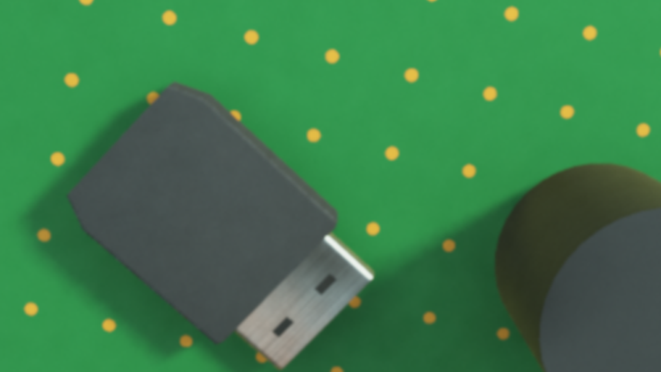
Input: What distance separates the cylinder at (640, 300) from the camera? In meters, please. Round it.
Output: 0.13 m
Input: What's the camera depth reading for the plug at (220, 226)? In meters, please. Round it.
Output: 0.15 m
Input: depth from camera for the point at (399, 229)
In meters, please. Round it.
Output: 0.16 m
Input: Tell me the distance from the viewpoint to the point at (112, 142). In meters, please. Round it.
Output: 0.15 m
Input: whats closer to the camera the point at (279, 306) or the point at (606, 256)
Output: the point at (606, 256)
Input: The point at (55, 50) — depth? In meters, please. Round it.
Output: 0.15 m
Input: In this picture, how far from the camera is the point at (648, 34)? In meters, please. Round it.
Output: 0.15 m
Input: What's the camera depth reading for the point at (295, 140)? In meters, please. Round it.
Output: 0.15 m
